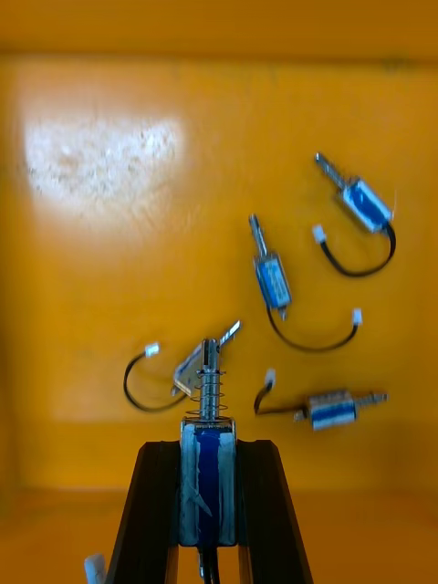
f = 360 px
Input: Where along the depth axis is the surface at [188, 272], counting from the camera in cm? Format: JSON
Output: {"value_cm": 21.3}
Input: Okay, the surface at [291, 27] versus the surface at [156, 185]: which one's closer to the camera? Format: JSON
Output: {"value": "surface at [291, 27]"}
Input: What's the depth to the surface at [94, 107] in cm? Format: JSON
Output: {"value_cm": 19.4}
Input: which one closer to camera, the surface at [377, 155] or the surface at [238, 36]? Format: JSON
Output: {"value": "surface at [238, 36]"}
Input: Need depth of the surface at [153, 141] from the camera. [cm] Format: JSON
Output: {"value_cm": 19.8}
